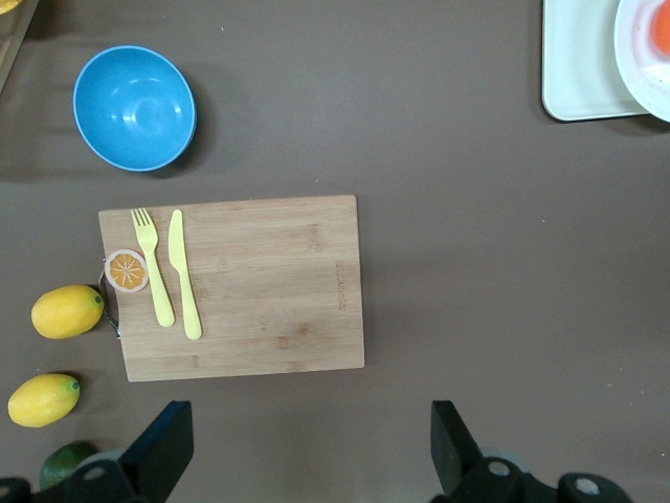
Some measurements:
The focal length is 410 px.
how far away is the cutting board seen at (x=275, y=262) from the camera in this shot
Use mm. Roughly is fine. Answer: 533 mm
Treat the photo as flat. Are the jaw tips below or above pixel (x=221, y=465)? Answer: above
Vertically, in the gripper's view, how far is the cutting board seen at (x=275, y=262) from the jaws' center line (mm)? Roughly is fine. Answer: up: 21 mm
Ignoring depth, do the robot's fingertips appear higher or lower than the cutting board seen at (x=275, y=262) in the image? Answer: lower
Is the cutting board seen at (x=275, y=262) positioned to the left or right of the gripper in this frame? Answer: left
